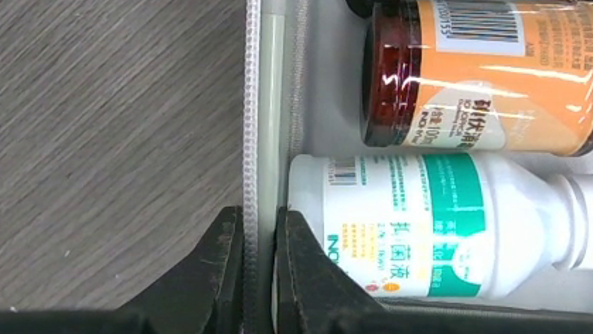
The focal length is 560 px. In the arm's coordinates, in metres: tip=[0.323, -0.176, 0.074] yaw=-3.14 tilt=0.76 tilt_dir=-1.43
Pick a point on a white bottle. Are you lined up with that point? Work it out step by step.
White bottle: pixel (459, 225)
Spot straight below the gripper: (254, 219)
Error right in the picture ≈ 0.056 m
Error up in the picture ≈ -0.001 m
Picture right, in the arm's axes = (cos(yaw), sin(yaw)) = (cos(-3.14), sin(-3.14)) = (-1.000, -0.002)
Picture up, in the arm's axes = (-sin(yaw), cos(yaw)) = (0.002, -1.000)
Move = error right * picture right + error up * picture up = 0.056 * (-1.000, -0.002) + (-0.001) * (0.002, -1.000) = (-0.056, 0.001) m
Goal = tip + move = (0.323, -0.176) + (-0.056, 0.001) = (0.267, -0.175) m
Length of the move = sqrt((-0.056)^2 + 0.001^2) = 0.056 m
Lined up (within 0.02 m)? 0.056 >= 0.02, so no
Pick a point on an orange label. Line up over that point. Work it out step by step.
Orange label: pixel (513, 72)
Spot straight below the gripper: (254, 219)
Error right in the picture ≈ 0.066 m
Error up in the picture ≈ 0.041 m
Picture right, in the arm's axes = (cos(yaw), sin(yaw)) = (cos(-3.14), sin(-3.14)) = (-1.000, -0.002)
Picture up, in the arm's axes = (-sin(yaw), cos(yaw)) = (0.002, -1.000)
Move = error right * picture right + error up * picture up = 0.066 * (-1.000, -0.002) + 0.041 * (0.002, -1.000) = (-0.066, -0.041) m
Goal = tip + move = (0.323, -0.176) + (-0.066, -0.041) = (0.257, -0.217) m
Length of the move = sqrt((-0.066)^2 + (-0.041)^2) = 0.078 m
Already lined up (within 0.02 m)? 0.078 >= 0.02, so no
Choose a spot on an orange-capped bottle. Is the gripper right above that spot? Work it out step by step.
Orange-capped bottle: pixel (463, 75)
Spot straight below the gripper: (254, 219)
Error right in the picture ≈ 0.054 m
Error up in the picture ≈ 0.040 m
Picture right, in the arm's axes = (cos(yaw), sin(yaw)) = (cos(-3.14), sin(-3.14)) = (-1.000, -0.002)
Picture up, in the arm's axes = (-sin(yaw), cos(yaw)) = (0.002, -1.000)
Move = error right * picture right + error up * picture up = 0.054 * (-1.000, -0.002) + 0.040 * (0.002, -1.000) = (-0.054, -0.040) m
Goal = tip + move = (0.323, -0.176) + (-0.054, -0.040) = (0.269, -0.216) m
Length of the move = sqrt((-0.054)^2 + (-0.040)^2) = 0.067 m
Lined up (within 0.02 m)? 0.067 >= 0.02, so no
